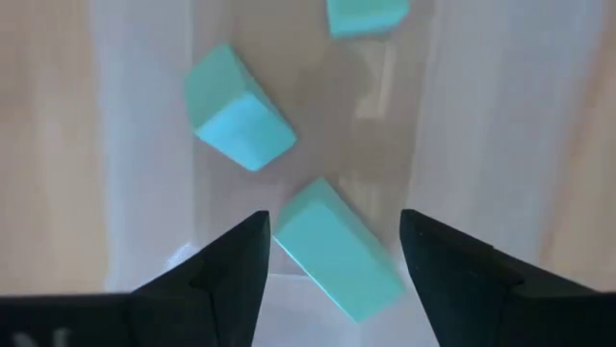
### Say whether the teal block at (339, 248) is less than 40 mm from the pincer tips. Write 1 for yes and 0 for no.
1

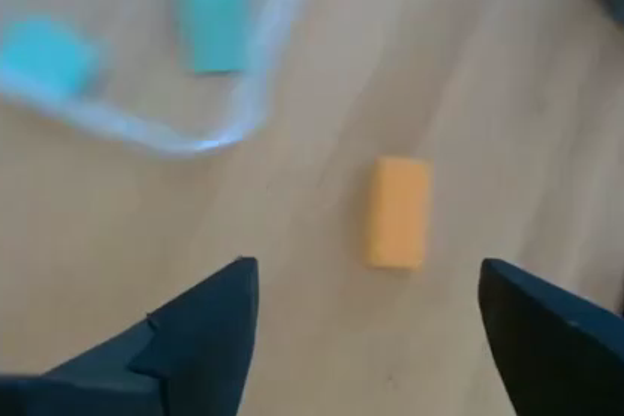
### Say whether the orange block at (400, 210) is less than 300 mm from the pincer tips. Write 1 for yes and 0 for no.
1

